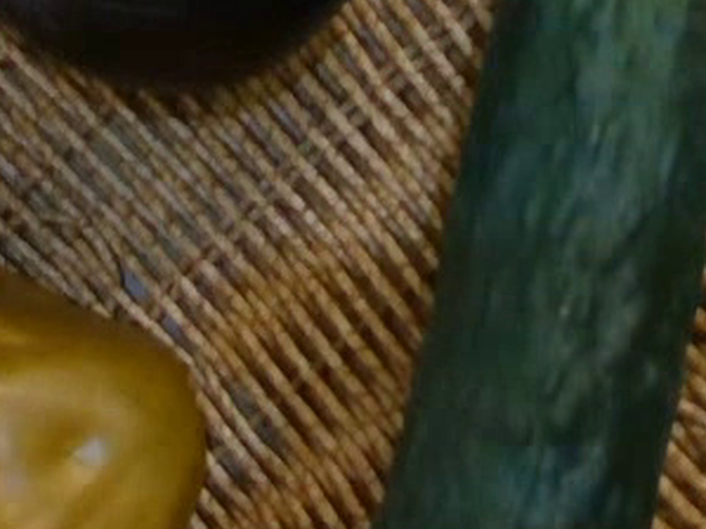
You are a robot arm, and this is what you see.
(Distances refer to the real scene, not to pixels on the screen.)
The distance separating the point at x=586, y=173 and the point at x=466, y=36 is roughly 5.8 cm.
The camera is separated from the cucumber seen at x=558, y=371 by 19.8 cm.
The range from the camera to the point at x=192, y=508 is 24.4 cm.
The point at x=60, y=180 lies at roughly 27.5 cm from the camera.
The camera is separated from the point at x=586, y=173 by 20.5 cm.
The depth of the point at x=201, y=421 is 24.8 cm.
